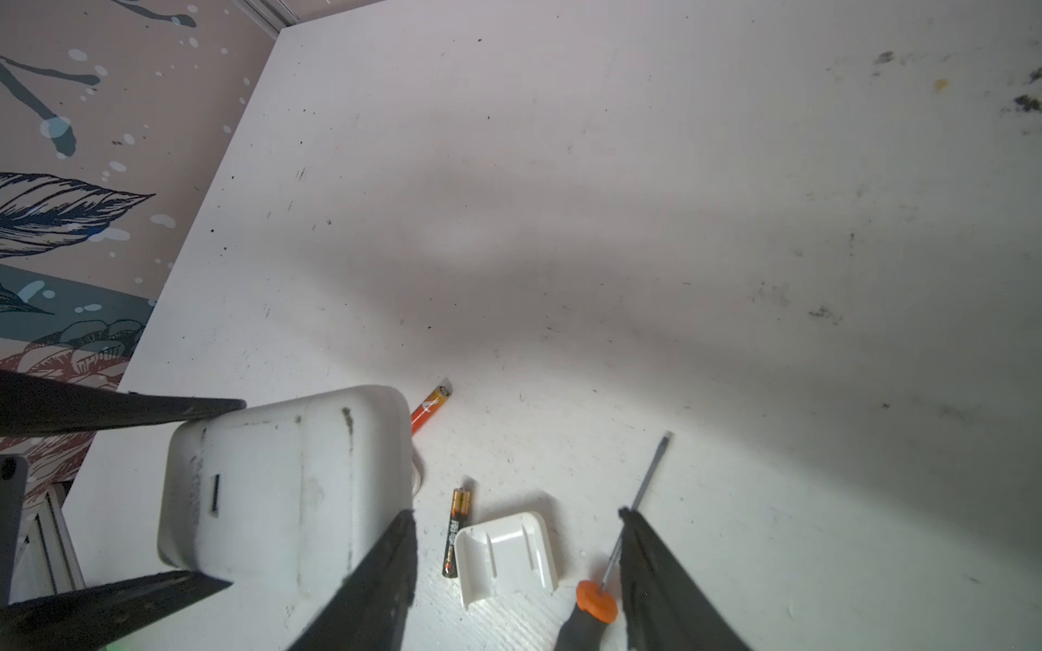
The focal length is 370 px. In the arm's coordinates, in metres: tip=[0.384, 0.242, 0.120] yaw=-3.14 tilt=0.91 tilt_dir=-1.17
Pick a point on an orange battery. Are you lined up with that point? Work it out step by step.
Orange battery: at (432, 403)
Where the gripper would land, going straight down: (610, 494)
Error right in the image ≈ -0.111 m
Error up in the image ≈ 0.049 m
Image right, in the arm's axes = (cos(yaw), sin(yaw)) = (cos(-3.14), sin(-3.14)) = (-1.000, -0.002)
Image up, in the arm's axes = (-sin(yaw), cos(yaw)) = (0.002, -1.000)
Move = error right × image right + error up × image up = -0.111 × (-1.000, -0.002) + 0.049 × (0.002, -1.000) = (0.111, -0.049) m
New position = tip + move = (0.384, 0.242) + (0.111, -0.049) = (0.495, 0.193) m
Length of the move = √(0.111² + (-0.049)²) = 0.121 m
Lined up (within 0.02 m)? 0.121 ≥ 0.02, so no
